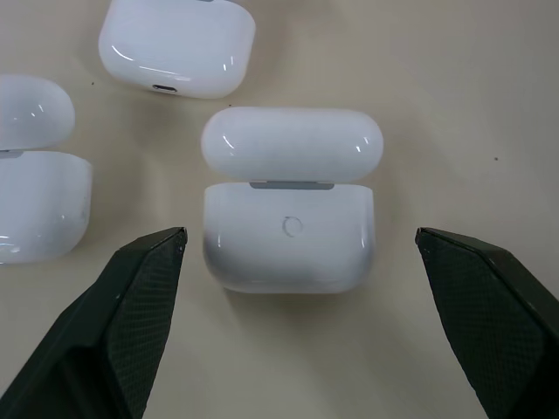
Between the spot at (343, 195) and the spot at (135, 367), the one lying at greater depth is the spot at (343, 195).
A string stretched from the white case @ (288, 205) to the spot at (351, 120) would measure 2.9 cm.
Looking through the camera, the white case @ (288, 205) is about 9.9 cm away.
